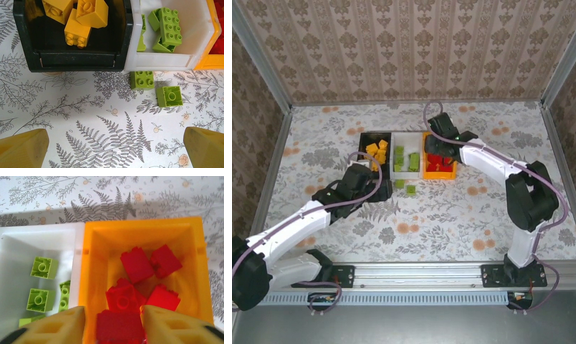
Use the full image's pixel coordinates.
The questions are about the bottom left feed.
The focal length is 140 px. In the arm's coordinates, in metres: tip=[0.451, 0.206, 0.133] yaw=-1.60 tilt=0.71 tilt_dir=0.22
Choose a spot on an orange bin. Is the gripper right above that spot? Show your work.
Orange bin: pixel (140, 223)
Spot straight below the gripper: (125, 305)
Offset right in the image ~ 0.022 m
Offset up in the image ~ 0.082 m
Image right, in the arm's axes = (cos(yaw), sin(yaw)) = (cos(-1.60), sin(-1.60)) = (-0.029, -1.000)
Image up, in the arm's axes = (-sin(yaw), cos(yaw)) = (1.000, -0.029)
Move = offset right * image right + offset up * image up = 0.022 * (-0.029, -1.000) + 0.082 * (1.000, -0.029) = (0.081, -0.024) m
New position = tip + move = (0.451, 0.206) + (0.081, -0.024) = (0.532, 0.182) m
Length of the move = sqrt(0.081**2 + (-0.024)**2) = 0.084 m
Lined up (within 0.02 m)? 0.084 >= 0.02, so no
